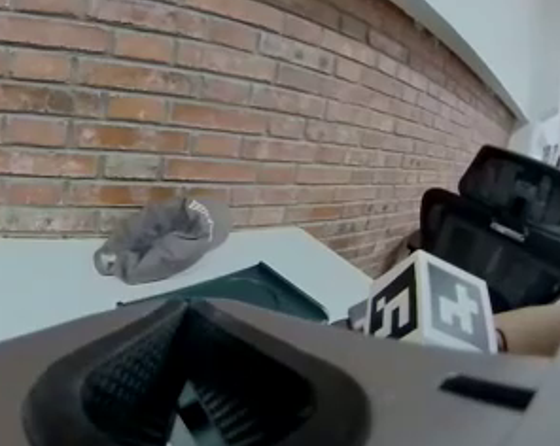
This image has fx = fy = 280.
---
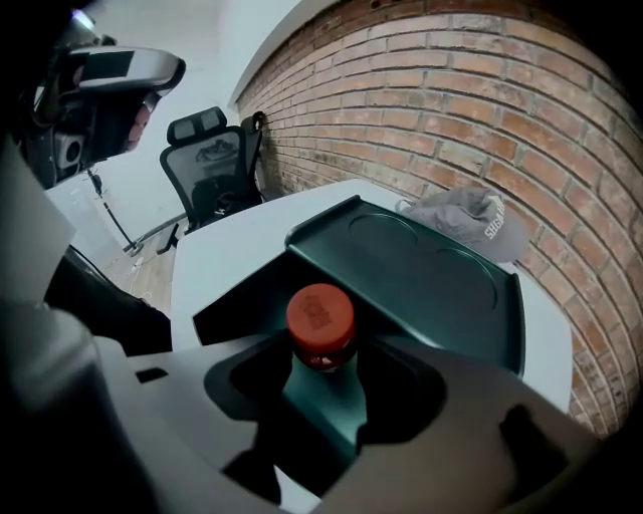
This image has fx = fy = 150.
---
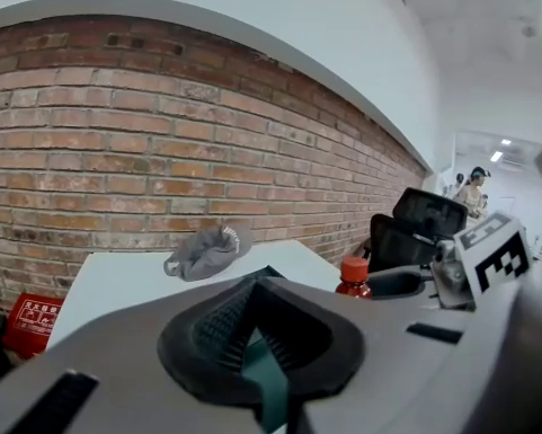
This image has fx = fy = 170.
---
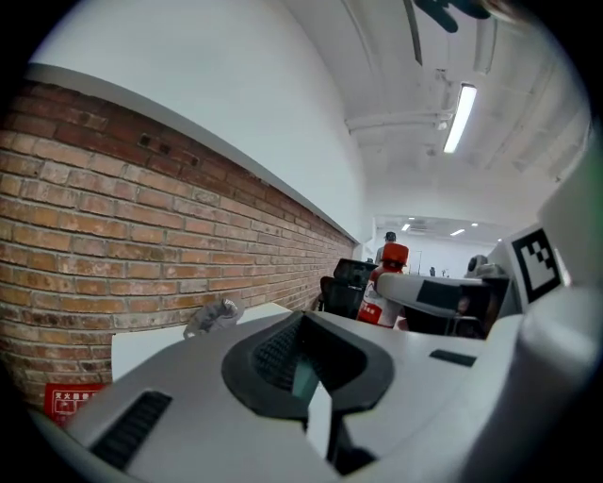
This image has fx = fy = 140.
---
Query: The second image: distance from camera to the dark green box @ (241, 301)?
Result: Approx. 14.7 centimetres
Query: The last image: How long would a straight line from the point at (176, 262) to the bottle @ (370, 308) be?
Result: Approx. 58.2 centimetres
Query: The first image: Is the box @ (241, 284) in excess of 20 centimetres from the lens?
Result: Yep
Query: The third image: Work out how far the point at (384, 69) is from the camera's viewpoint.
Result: Approx. 60.0 centimetres
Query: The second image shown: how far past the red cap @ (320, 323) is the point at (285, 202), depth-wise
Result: Approx. 30.5 centimetres
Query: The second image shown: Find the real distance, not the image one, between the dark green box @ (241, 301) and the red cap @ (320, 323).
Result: Approx. 10.8 centimetres
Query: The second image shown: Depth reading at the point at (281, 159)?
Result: Approx. 102.3 centimetres
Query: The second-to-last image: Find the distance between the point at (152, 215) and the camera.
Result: Approx. 44.1 centimetres
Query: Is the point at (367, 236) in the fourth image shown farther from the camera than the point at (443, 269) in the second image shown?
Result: Yep
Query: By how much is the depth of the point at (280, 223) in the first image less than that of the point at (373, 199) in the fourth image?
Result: 216.5 centimetres
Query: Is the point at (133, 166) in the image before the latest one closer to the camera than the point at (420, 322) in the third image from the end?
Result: Nope
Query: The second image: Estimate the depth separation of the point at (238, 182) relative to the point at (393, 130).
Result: Approx. 54.6 centimetres
